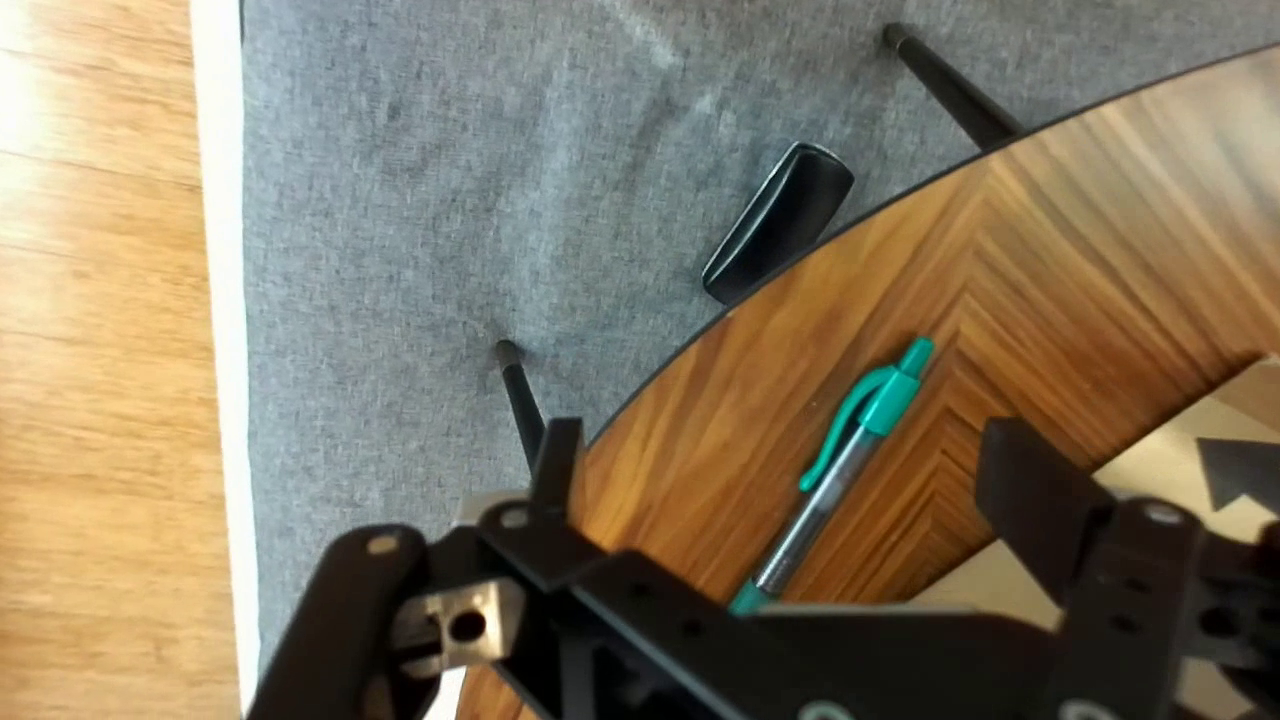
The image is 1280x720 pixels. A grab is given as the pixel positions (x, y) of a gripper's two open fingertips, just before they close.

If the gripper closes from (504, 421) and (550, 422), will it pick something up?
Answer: Yes

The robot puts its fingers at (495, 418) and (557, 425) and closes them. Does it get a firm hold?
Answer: Yes

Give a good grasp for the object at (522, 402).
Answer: [[495, 403], [553, 438]]

